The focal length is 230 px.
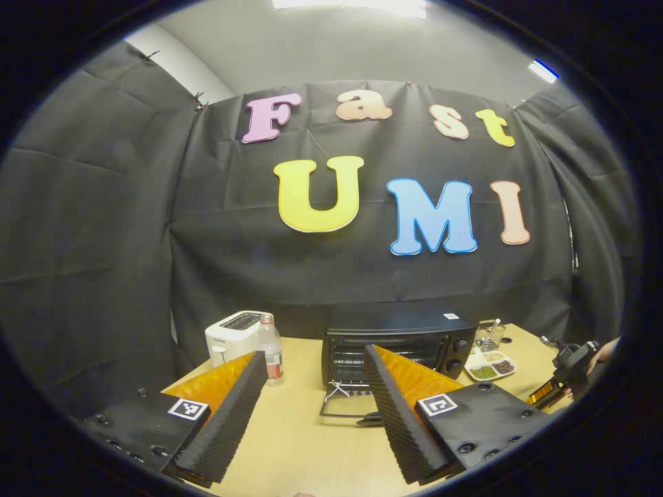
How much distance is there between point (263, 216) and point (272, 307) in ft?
1.343

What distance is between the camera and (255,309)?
82.0 centimetres

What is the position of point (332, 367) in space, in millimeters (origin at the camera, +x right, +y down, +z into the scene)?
(10, 324, 461)

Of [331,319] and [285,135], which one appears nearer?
[331,319]

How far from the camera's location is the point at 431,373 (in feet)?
0.310

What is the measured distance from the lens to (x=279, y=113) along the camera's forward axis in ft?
2.912

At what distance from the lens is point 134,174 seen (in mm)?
567

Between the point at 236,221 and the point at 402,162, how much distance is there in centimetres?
73.4

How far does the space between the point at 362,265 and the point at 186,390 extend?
2.479 ft

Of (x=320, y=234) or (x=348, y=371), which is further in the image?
(x=320, y=234)

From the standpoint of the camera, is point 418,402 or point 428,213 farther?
point 428,213

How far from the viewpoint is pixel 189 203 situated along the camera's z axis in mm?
837

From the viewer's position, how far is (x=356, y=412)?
0.368 meters

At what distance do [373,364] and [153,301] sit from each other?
89.5cm

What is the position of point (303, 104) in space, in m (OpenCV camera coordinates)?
(-0.114, -0.811, 0.870)

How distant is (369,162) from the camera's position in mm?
826

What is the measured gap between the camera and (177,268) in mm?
781
